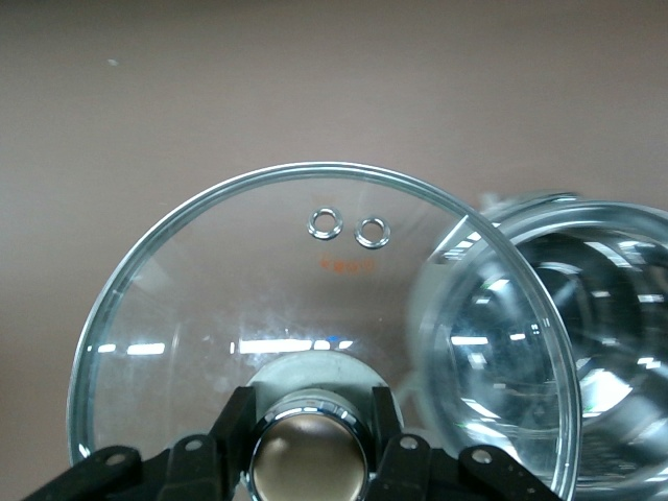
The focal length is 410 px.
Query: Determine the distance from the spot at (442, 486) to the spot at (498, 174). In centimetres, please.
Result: roughly 36.2 centimetres
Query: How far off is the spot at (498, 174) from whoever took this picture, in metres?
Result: It's roughly 0.408 metres from the lens.
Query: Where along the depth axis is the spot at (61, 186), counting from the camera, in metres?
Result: I'd estimate 0.462 metres.
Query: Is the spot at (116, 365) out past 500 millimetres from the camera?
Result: no
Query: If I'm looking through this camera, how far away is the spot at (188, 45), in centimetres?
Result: It's 43.4 centimetres away.
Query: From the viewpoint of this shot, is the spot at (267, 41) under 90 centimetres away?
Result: yes
